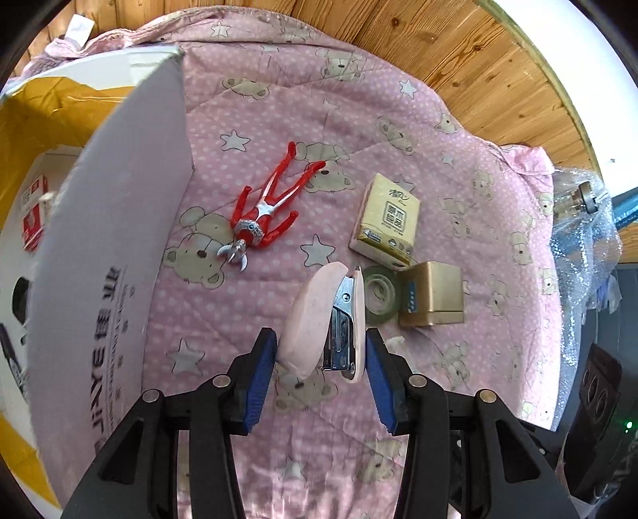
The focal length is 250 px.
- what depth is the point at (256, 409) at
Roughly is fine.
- 7 cm.
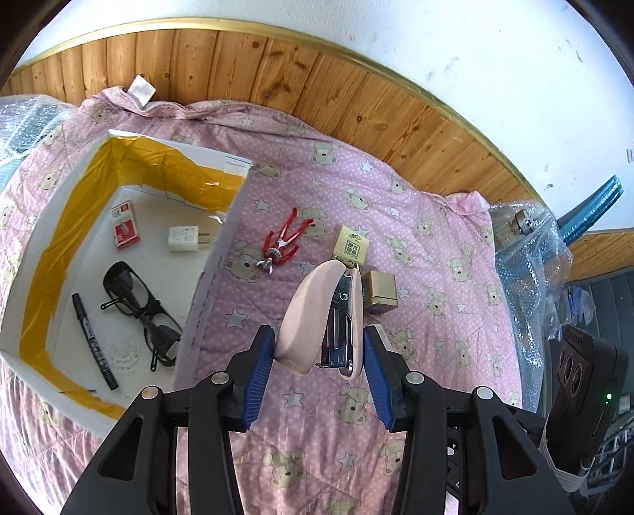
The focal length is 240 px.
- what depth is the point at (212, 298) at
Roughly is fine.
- 26 cm.
